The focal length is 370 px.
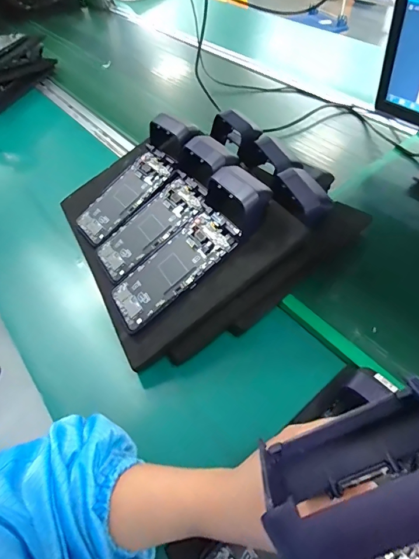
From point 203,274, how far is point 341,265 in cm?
19.2

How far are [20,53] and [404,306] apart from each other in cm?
100.3

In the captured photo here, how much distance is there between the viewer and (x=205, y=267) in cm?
43.1

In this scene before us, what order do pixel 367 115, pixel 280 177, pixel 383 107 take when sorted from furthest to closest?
pixel 367 115
pixel 383 107
pixel 280 177

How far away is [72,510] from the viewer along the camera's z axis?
28.9cm

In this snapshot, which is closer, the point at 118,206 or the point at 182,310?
the point at 182,310

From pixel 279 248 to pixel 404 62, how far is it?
0.36 meters

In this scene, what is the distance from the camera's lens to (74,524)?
0.28m

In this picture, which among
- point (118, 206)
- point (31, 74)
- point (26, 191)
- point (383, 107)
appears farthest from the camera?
point (31, 74)

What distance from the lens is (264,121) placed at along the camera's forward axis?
856 millimetres

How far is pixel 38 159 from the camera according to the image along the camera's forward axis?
32.64 inches

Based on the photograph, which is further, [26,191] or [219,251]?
[26,191]

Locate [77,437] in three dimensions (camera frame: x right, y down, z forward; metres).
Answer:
(-0.112, 0.133, 0.333)

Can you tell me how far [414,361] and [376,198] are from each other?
0.28 m

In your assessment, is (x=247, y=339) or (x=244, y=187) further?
(x=247, y=339)

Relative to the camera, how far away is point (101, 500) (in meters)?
0.30

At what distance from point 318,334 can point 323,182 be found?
0.21 metres

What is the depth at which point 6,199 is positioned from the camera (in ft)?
2.72

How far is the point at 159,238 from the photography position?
0.48 m

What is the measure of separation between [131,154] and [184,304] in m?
0.32

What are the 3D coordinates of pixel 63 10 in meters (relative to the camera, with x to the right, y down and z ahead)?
(-0.578, -1.062, 1.395)

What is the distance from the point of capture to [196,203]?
0.49m

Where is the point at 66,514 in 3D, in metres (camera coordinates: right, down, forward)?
(-0.103, 0.168, 0.288)
